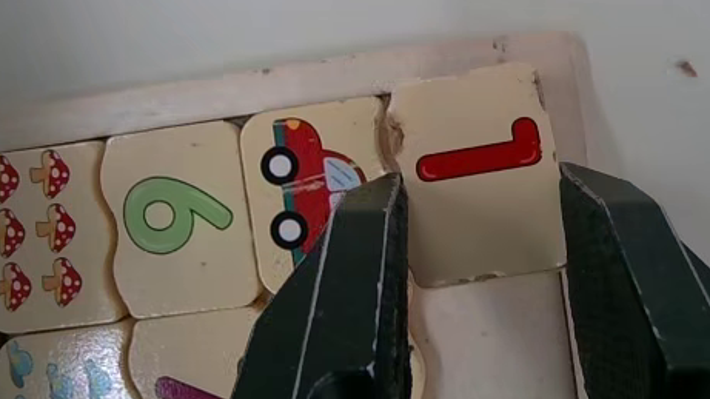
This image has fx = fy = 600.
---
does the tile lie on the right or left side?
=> Left.
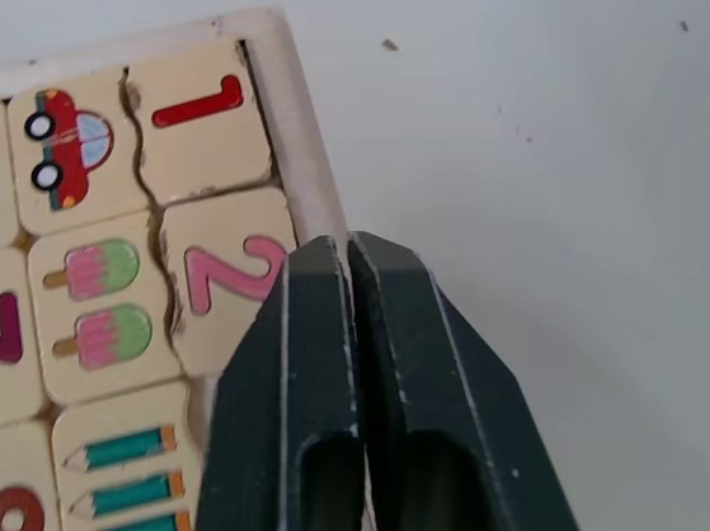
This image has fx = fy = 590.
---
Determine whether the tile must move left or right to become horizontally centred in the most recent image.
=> Right.
